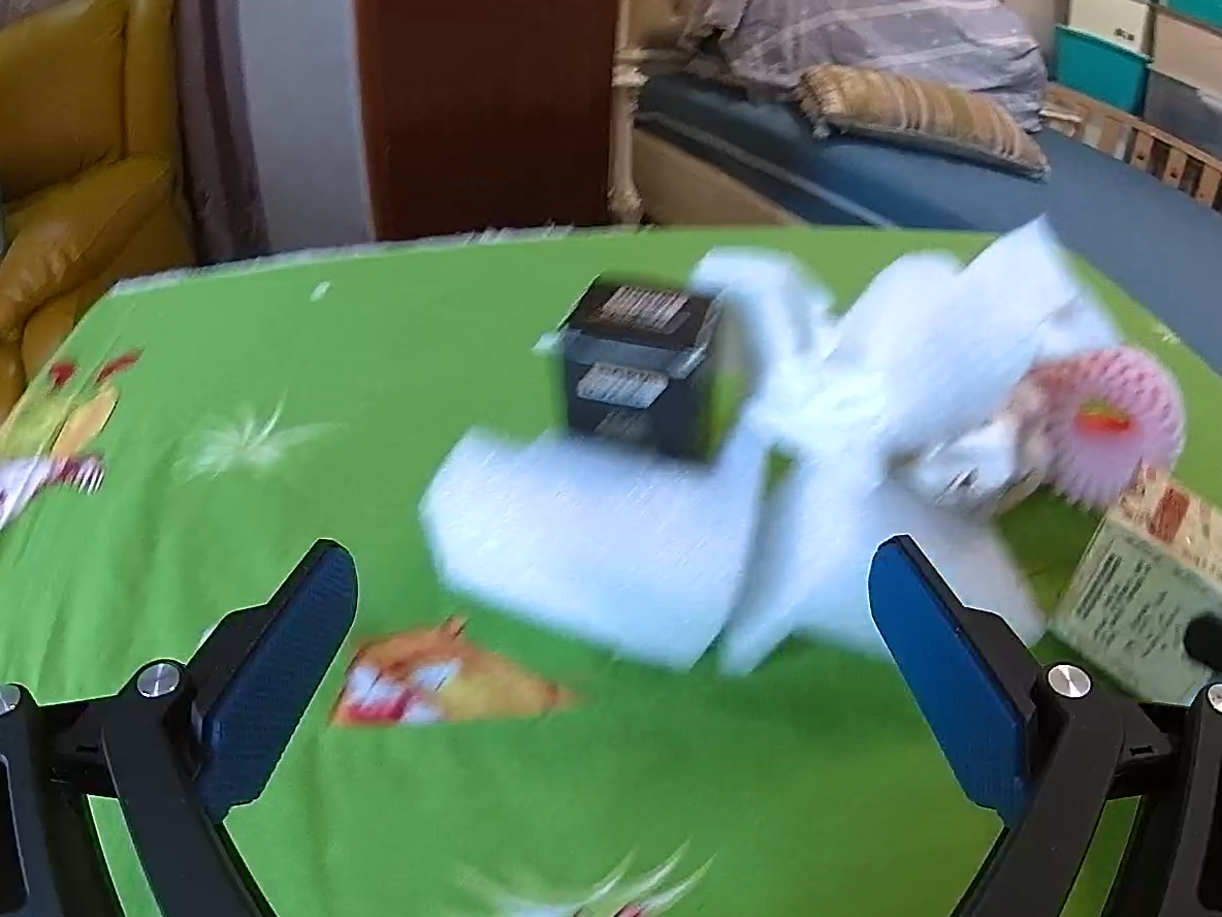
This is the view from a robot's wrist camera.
If the image were mistakenly rotated 180 degrees, which side of centre would the green cloth at (799, 839) land on, right or left?
[A] left
[B] right
[A]
Splitting the image down the middle, would the right piece hold more or less of the green cloth at (799, 839) than the left piece?
[A] more
[B] less
[A]
